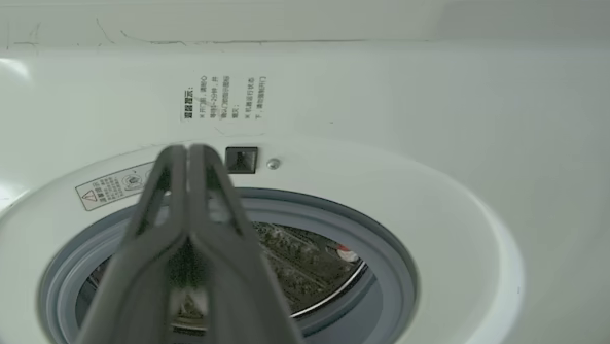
I'd like to know the distance between the spot at (x=167, y=65) and the spot at (x=491, y=192). [centimetres] Roughly is fine. Leave out the unit. 24
For the spot at (x=167, y=65) and the spot at (x=104, y=193), which is farther from the camera? spot at (x=104, y=193)
Which is the closer of the two, the spot at (x=522, y=304) or the spot at (x=132, y=32)? spot at (x=132, y=32)
